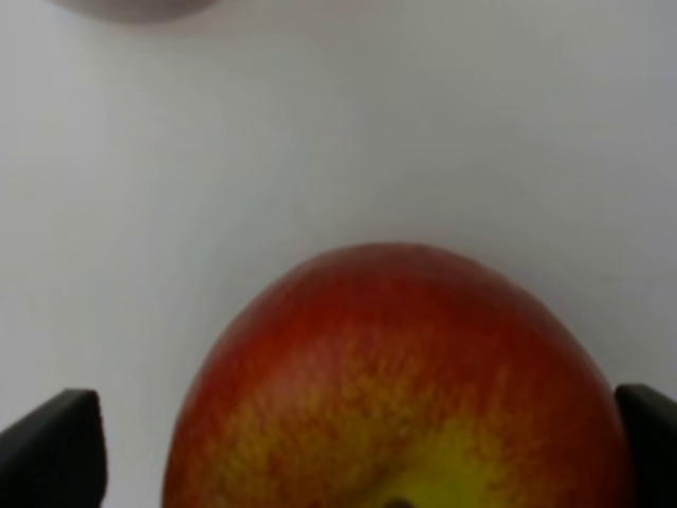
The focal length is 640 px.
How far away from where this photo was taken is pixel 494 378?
78mm

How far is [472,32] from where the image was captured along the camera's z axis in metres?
0.142

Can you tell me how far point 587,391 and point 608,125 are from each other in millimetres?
80

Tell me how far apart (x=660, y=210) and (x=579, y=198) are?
0.72 inches

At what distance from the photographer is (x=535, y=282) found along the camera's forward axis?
0.149 meters

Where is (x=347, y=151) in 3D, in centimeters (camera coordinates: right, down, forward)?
(0.2, -2.5, 14.6)

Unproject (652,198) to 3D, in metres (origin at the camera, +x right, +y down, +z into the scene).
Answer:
(0.071, -0.014, 0.145)

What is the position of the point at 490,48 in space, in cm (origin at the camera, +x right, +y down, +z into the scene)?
(3.4, -4.7, 14.2)

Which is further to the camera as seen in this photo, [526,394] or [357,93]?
[357,93]

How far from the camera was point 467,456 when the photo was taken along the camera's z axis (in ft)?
0.255

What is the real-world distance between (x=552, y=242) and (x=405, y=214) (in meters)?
0.034

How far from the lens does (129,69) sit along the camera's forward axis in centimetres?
14.7

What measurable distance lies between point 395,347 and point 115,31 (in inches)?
4.26

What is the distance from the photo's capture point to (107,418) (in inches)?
6.24

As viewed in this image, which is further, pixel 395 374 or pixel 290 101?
pixel 290 101

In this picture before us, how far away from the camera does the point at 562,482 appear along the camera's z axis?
0.258 ft

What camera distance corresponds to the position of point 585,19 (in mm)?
141

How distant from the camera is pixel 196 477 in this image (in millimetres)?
82

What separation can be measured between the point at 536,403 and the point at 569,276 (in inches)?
3.02

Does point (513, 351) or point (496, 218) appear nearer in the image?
point (513, 351)

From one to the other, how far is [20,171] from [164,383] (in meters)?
0.060
